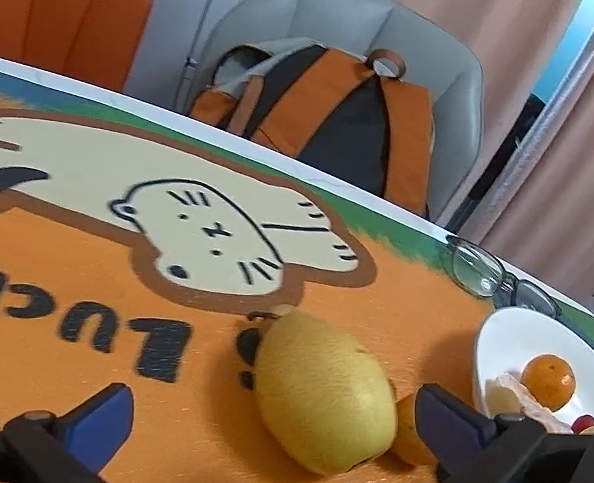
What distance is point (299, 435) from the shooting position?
0.190 meters

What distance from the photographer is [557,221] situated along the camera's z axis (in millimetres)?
1649

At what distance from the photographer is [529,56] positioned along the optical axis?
4.428 feet

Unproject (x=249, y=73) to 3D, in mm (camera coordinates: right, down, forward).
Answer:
(-69, -248, 680)

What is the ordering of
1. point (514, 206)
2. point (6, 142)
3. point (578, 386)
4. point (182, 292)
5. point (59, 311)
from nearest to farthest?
point (59, 311), point (182, 292), point (6, 142), point (578, 386), point (514, 206)

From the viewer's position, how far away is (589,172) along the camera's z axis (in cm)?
151.3

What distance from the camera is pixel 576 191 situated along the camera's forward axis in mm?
1566

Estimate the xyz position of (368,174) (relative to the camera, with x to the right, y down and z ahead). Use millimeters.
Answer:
(98, -93, 657)

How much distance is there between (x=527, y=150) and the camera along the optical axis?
1.518 meters

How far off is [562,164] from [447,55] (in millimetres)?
1018

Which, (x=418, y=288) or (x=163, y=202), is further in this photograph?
(x=418, y=288)

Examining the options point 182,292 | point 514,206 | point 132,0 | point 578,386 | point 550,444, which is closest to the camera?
point 550,444

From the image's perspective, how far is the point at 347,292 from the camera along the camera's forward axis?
336 mm

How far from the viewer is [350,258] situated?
372mm

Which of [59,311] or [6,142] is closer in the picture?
[59,311]

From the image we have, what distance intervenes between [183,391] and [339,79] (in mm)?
577

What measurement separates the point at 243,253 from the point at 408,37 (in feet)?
2.025

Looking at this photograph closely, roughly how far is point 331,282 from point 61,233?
184 millimetres

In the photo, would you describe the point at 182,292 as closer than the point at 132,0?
Yes

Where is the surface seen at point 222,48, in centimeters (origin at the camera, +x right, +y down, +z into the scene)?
(-11.5, -30.7, 71.6)

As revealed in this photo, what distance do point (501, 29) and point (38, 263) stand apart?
148.8 cm

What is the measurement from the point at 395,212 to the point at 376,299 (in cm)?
14.7

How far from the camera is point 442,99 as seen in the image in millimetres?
743
